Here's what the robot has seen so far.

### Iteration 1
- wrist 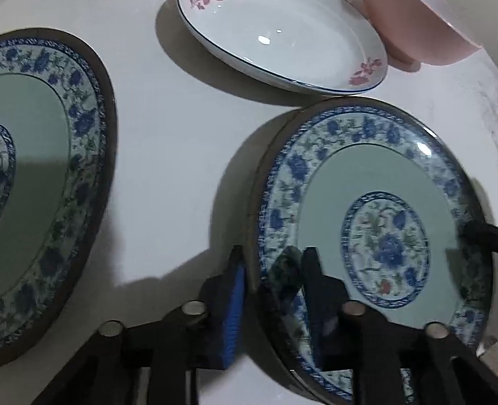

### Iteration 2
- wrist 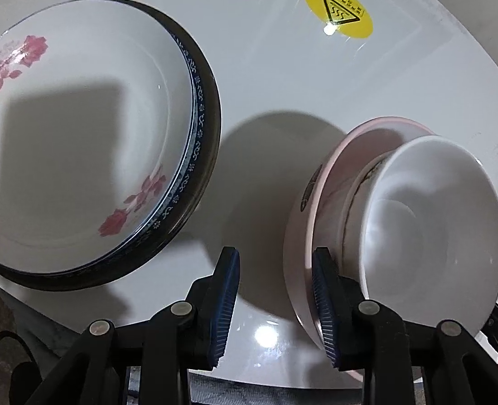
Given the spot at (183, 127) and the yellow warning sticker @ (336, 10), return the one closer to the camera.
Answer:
The spot at (183, 127).
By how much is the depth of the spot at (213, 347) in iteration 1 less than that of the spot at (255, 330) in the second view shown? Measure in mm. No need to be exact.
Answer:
103mm.
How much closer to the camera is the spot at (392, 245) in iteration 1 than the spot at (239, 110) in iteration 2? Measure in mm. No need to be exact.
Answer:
44mm.
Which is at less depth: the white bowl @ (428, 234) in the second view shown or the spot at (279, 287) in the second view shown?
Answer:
The white bowl @ (428, 234) in the second view shown.
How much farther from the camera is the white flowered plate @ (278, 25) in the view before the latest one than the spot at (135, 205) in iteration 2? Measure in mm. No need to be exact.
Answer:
67mm.
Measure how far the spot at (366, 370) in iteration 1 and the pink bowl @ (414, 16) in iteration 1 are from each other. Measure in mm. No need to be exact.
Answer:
Approximately 257mm.
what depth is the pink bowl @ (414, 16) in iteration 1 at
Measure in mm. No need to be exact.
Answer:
Approximately 169mm.
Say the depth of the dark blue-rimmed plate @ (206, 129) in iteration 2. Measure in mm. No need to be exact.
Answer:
Approximately 159mm.
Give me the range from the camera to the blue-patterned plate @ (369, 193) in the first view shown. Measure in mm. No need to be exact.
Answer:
Approximately 157mm.
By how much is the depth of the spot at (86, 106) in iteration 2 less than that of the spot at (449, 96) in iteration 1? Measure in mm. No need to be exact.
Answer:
105mm.
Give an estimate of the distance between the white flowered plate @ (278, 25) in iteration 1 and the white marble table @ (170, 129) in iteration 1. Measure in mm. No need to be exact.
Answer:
Approximately 143mm.
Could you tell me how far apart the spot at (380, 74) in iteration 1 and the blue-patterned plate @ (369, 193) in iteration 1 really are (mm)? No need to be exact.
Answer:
Approximately 95mm.
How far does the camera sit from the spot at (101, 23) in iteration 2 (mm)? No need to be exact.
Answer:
Approximately 139mm.
